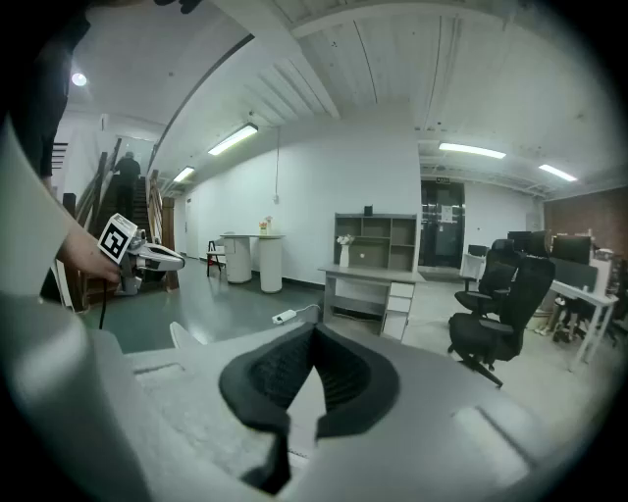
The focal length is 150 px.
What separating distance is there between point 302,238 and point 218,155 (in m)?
3.139

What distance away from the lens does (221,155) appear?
2.903 metres

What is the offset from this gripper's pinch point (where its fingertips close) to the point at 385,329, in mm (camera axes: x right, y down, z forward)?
(712, 744, 1189)

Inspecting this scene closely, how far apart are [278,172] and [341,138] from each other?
43.76 inches

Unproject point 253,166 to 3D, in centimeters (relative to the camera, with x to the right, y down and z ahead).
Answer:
(-114.8, -158.9, 244.2)

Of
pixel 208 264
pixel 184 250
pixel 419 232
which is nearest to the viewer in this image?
pixel 419 232

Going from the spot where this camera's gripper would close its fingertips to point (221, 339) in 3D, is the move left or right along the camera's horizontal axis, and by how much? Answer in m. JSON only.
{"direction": "left", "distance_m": 0.717}

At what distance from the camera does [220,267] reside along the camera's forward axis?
2.797m

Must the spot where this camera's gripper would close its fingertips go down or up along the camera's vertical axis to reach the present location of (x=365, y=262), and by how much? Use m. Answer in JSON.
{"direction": "down", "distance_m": 0.090}

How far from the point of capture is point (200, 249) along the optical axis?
11.517ft

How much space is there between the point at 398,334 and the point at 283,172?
8.690 ft

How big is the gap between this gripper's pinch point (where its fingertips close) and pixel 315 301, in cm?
170.4

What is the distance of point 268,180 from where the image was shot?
2.304 meters

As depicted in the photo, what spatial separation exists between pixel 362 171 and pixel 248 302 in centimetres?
209.9

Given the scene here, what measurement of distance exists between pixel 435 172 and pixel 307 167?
3.186m

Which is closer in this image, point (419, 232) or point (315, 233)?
point (419, 232)

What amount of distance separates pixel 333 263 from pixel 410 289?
0.913 metres

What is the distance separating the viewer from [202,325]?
105.3 cm

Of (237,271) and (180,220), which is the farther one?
(180,220)

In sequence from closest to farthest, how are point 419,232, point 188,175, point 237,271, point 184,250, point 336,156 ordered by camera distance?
point 419,232, point 336,156, point 237,271, point 188,175, point 184,250

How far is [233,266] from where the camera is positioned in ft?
7.024

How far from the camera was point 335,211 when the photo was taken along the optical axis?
1.861m

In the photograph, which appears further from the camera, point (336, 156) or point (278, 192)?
point (278, 192)

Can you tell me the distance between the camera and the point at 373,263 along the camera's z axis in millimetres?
1693

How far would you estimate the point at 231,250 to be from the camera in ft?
6.900

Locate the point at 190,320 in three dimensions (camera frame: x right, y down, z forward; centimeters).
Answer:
(-117.8, 66.3, 108.3)

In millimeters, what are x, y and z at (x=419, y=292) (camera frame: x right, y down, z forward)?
(2070, 834, 2508)
